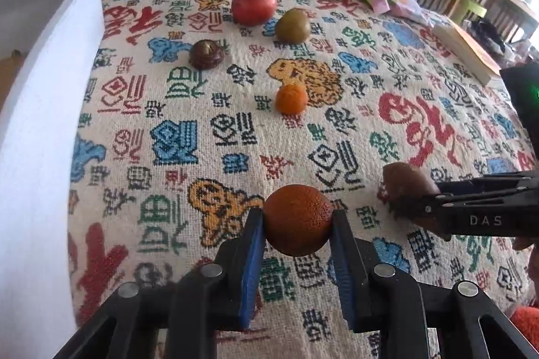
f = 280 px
sensor-to-dark orange fruit seen at [298, 219] distance: 11.2 centimetres.
width of the green-brown fruit seen at [293, 25] in scene: 4.7 centimetres.
nearer to lens (the green-brown fruit seen at [293, 25] / the dark brown fruit seen at [207, 53]): The dark brown fruit.
depth at the red apple: 34.2 centimetres.
